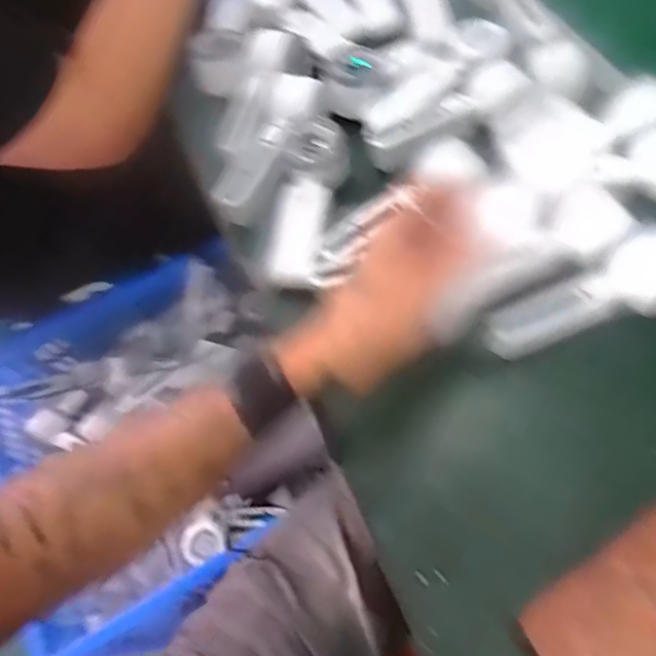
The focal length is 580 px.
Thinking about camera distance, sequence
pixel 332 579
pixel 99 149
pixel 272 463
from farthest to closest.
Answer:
1. pixel 99 149
2. pixel 332 579
3. pixel 272 463

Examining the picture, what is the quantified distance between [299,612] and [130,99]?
1.765 feet

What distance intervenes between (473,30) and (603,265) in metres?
0.27

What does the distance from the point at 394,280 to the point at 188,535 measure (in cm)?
56.2

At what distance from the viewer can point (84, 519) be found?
1.174ft

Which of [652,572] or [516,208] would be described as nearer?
[652,572]

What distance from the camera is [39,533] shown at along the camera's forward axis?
1.145 feet

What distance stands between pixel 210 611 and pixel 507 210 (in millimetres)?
453

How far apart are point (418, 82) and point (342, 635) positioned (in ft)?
1.72

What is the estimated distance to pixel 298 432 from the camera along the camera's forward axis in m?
0.34

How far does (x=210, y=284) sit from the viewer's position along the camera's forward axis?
92.9 centimetres

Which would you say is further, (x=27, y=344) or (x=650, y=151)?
(x=27, y=344)

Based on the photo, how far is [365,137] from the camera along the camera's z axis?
0.54 meters

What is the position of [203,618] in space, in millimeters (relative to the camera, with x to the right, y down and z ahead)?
(-112, 262, 563)

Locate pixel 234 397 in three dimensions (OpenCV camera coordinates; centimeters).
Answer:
(-5.5, 4.1, 35.9)

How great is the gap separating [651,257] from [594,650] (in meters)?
0.28

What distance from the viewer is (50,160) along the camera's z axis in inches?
23.43

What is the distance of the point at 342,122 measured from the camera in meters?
0.54

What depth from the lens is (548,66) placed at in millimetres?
523

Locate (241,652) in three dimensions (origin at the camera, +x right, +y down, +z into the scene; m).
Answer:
(-0.072, 0.274, 0.528)

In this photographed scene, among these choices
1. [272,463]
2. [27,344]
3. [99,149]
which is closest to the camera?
[272,463]

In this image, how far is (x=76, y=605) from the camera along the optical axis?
0.83 metres
